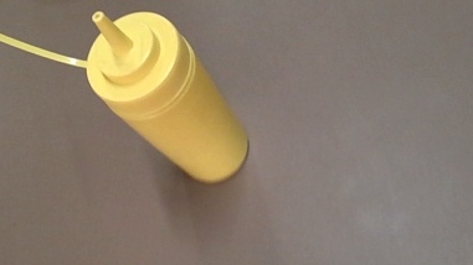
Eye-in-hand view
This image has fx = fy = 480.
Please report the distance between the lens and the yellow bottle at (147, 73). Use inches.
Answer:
Approx. 10.7 in.
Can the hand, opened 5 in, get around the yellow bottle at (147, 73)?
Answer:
Yes.
